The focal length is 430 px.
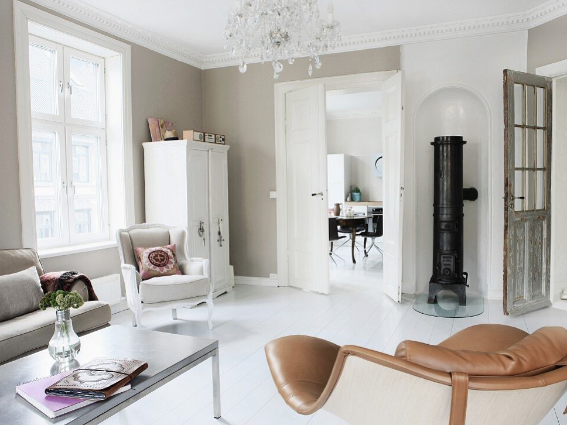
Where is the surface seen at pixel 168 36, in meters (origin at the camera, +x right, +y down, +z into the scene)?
(-1.27, -1.97, 4.85)

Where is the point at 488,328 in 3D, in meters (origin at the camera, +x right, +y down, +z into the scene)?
(1.09, 0.61, 2.29)

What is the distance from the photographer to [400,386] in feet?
3.95

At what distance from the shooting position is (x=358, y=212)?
30.8 ft

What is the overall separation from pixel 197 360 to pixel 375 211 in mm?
7353

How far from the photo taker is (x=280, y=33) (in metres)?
2.78

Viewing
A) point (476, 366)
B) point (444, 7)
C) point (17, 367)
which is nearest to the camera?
point (476, 366)

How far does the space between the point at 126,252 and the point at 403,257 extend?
298 cm

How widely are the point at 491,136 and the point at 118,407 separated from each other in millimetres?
4321

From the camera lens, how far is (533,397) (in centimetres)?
119

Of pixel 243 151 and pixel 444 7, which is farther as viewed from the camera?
pixel 243 151

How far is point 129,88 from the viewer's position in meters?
4.58

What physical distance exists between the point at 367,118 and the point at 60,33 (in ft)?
22.6

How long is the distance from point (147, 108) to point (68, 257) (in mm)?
1847

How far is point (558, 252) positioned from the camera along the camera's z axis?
4.94m

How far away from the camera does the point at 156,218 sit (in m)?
4.75

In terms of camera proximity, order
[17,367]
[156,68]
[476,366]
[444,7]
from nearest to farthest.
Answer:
[476,366] < [17,367] < [444,7] < [156,68]

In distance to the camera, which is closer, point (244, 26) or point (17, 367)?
point (17, 367)

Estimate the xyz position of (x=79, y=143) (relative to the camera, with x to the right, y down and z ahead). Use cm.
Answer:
(-203, -69, 436)

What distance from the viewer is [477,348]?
6.84 feet

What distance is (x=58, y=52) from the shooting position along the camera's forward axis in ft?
13.4

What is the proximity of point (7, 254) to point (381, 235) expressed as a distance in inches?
217

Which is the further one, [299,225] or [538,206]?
[299,225]
